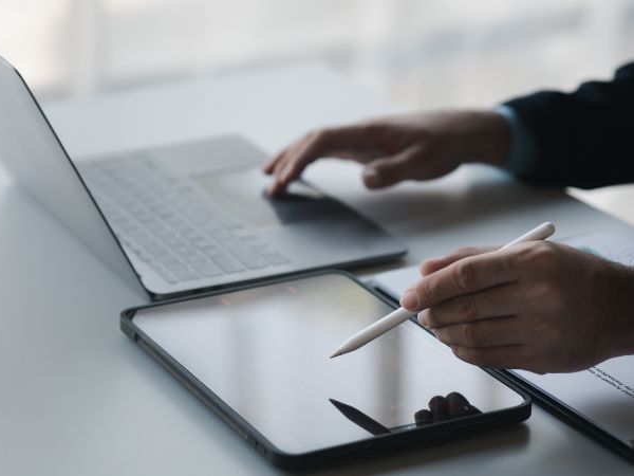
### What is the longest dimension of the tablet? A rough figure will do.
0.25 metres

### What is the longest dimension of the white stylus pen? A rough figure will do.
0.15 metres

### Give an estimate of the distance between the tablet seen at (x=304, y=380) and the white stylus pen seen at (x=406, y=314). A rough figure will do.
0.07 metres

